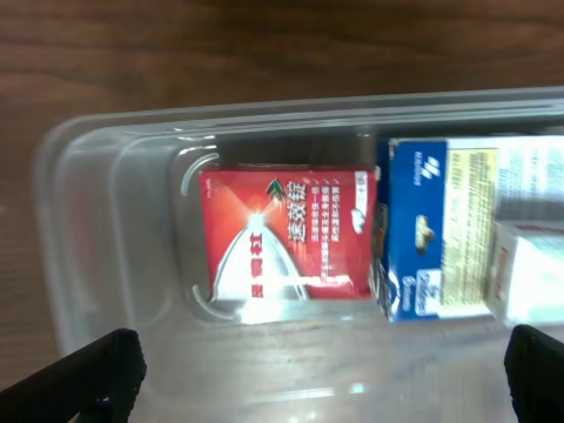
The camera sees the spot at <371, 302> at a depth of 9 inches.
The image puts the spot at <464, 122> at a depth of 8 inches.
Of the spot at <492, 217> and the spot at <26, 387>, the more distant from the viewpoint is the spot at <492, 217>.
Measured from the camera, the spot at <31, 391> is 3 inches away.
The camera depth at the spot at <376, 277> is 8 inches.
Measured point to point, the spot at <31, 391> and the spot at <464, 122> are 9 inches apart.
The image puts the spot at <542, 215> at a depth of 8 inches.
